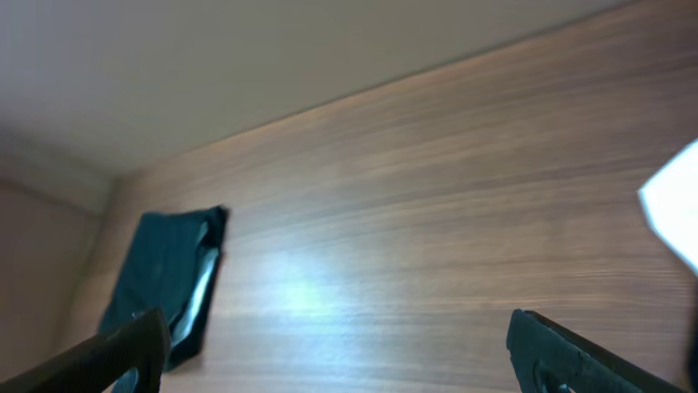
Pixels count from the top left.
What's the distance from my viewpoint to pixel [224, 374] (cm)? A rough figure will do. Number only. 54
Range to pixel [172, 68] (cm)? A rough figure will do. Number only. 59
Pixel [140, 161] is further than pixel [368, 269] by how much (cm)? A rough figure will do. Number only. 39
